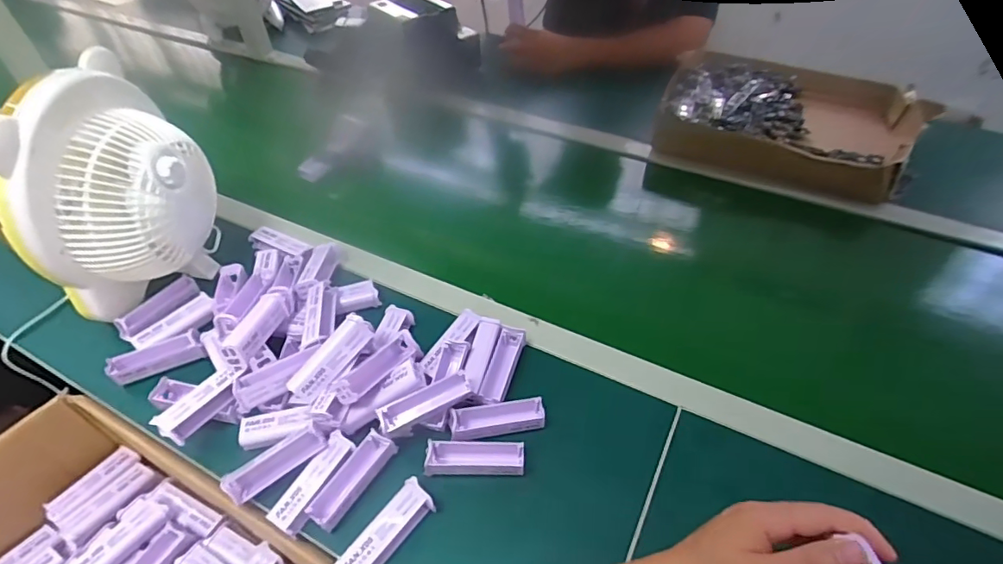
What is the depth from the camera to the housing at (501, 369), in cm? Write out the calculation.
Opposite edges: (516, 328), (488, 403)
Physical span across the view: about 9.2 cm
Apparent span = sqrt((516 - 488)^2 + (403 - 328)^2) = 80 px
Focal length: about 530 px
Distance = focal length * physical span / apparent span = 530 * 9.2 / 80 = 61.0 cm
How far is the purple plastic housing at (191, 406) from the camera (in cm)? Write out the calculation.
Opposite edges: (165, 437), (245, 367)
Physical span across the view: about 11.3 cm
Apparent span = sqrt((245 - 165)^2 + (437 - 367)^2) = 106 px
Distance = focal length * physical span / apparent span = 530 * 11.3 / 106 = 56.5 cm
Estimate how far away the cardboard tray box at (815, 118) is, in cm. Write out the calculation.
Opposite edges: (662, 94), (910, 151)
Physical span across the view: about 43.5 cm
Apparent span = sqrt((910 - 662)^2 + (151 - 94)^2) = 254 px
Distance = focal length * physical span / apparent span = 530 * 43.5 / 254 = 90.8 cm
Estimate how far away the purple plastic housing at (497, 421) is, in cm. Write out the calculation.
Opposite edges: (449, 426), (545, 411)
Physical span across the view: about 10.3 cm
Apparent span = sqrt((545 - 449)^2 + (426 - 411)^2) = 97 px
Distance = focal length * physical span / apparent span = 530 * 10.3 / 97 = 56.3 cm
